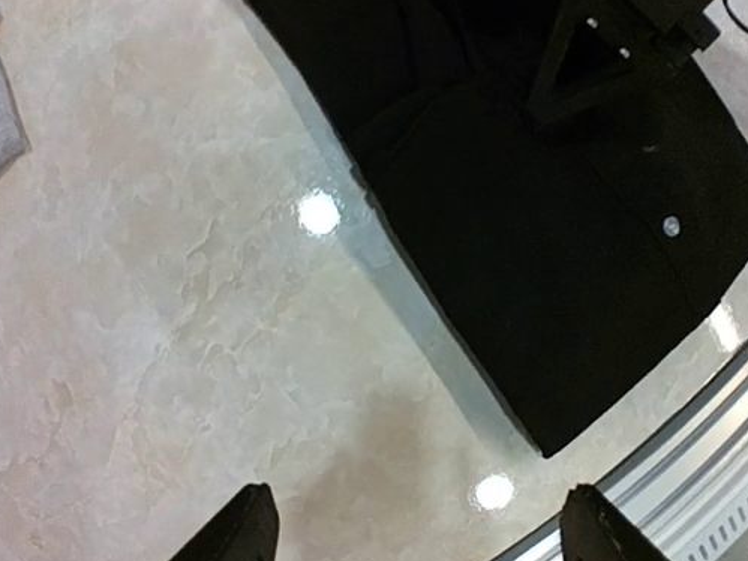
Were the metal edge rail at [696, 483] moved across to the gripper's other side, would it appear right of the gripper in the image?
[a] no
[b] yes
[a]
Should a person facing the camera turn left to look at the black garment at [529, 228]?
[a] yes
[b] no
[a]
